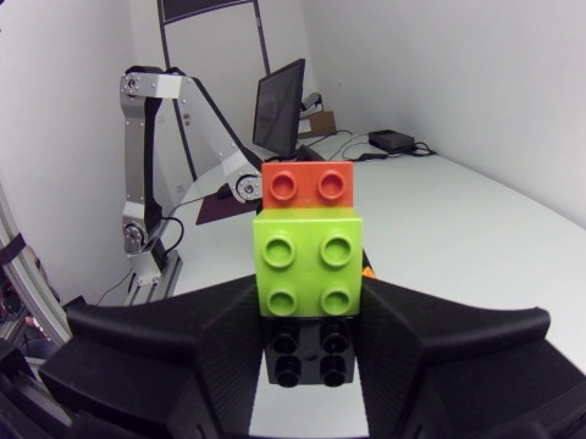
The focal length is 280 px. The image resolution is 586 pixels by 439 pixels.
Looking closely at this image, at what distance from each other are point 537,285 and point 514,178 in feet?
1.396

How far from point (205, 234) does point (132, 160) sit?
31.0 centimetres

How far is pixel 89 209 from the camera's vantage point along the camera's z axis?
1.393 m

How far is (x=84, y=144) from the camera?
1387 millimetres

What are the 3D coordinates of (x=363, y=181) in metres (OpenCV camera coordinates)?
(0.219, -0.120, 0.845)

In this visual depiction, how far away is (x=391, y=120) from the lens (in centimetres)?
125.9

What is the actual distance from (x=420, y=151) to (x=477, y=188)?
16.48 inches

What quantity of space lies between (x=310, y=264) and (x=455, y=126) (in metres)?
0.950

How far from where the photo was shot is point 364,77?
139.5cm

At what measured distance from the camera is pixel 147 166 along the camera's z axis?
46.5 centimetres

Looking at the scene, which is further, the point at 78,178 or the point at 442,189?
the point at 78,178

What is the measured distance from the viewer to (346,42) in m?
1.463

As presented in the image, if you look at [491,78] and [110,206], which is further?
[110,206]

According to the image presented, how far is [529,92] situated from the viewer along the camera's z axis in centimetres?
43.4

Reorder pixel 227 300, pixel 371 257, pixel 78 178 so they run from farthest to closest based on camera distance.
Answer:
pixel 78 178, pixel 371 257, pixel 227 300

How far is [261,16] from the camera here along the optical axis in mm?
2186

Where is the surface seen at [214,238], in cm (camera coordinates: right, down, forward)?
(-20.1, 4.9, 68.9)

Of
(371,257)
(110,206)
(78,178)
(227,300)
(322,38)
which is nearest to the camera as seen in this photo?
(227,300)

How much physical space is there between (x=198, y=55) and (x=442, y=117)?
2397mm

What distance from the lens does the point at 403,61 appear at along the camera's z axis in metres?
0.961

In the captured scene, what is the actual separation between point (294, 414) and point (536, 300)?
375 mm

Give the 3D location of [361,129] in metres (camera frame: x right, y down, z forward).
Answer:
(0.445, -0.584, 1.705)

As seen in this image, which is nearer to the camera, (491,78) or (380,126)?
(491,78)
